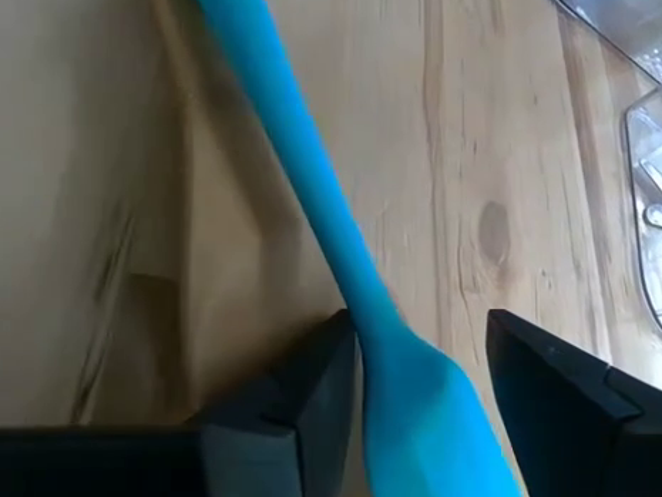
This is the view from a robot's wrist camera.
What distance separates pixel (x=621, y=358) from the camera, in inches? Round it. Maybe 6 inches.
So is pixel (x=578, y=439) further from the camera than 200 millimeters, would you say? No.
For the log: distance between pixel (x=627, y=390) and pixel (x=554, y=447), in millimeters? 16 millimeters
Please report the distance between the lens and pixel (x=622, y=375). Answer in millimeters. 67 millimeters.
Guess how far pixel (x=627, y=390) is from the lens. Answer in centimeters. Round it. It's about 6 centimeters away.
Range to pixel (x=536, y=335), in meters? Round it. The depth is 0.08 meters.
